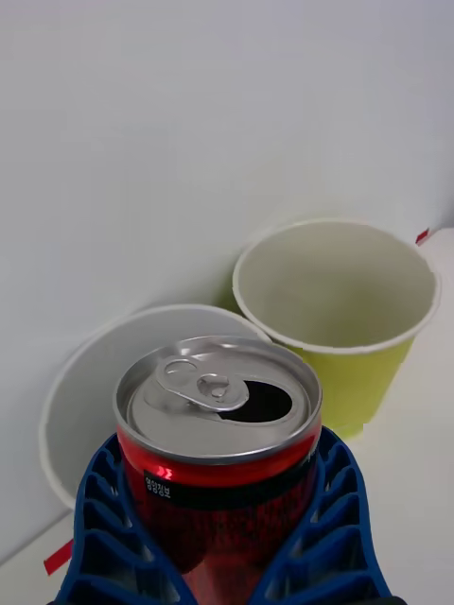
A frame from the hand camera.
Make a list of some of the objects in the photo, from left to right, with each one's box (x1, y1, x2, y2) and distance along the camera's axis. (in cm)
1. white paper cup: [39, 304, 269, 509]; 35.1 cm
2. red tape: [44, 540, 74, 576]; 42.8 cm
3. yellow-green paper cup: [233, 220, 441, 438]; 50.5 cm

